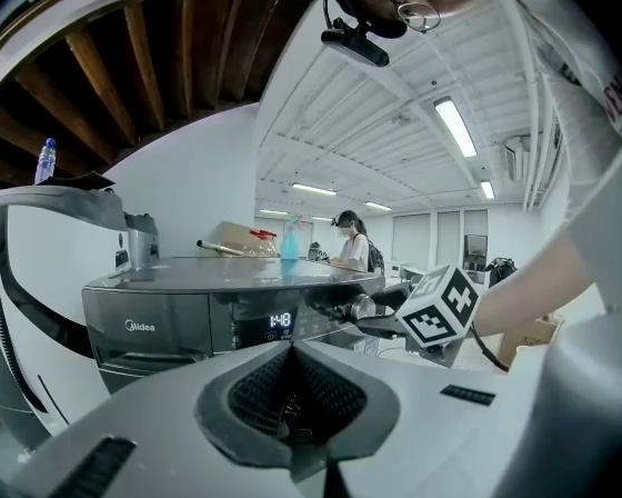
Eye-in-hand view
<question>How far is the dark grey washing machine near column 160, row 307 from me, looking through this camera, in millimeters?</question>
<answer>159mm from the camera.</answer>
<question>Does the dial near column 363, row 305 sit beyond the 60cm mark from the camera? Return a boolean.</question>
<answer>false</answer>
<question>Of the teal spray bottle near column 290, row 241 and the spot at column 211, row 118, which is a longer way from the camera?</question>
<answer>I think the spot at column 211, row 118.</answer>
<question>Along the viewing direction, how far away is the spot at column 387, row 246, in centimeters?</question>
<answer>It's roughly 527.2cm from the lens.</answer>
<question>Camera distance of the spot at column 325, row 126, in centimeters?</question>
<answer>Close to 209.7cm.</answer>
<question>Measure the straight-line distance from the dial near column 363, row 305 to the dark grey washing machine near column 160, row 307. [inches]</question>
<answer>Close to 13.4in.</answer>
